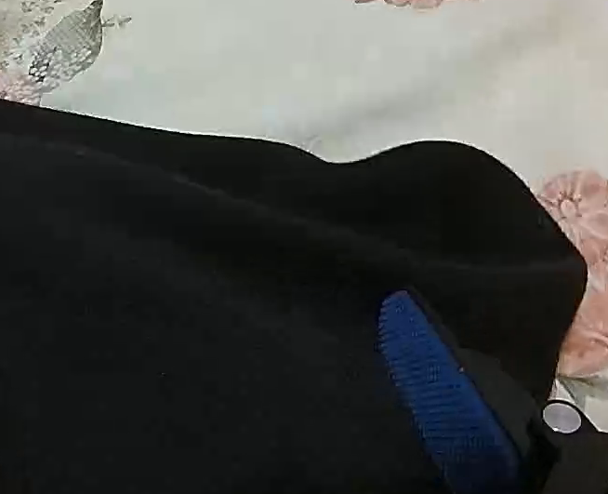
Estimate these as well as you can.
How far does the camera sit from point 202,308 (cm)? 11.5 cm
Need to know the nearer one: point 413,457 or point 573,73. point 413,457
Depth-wise, how much farther is point 259,117 than point 482,485 (cm)? 11.0 cm
Point 583,223 or point 485,67: which one is nearer the camera? point 583,223
What is the direct line distance between point 482,485 and point 583,223 (cm)? 9.7 cm
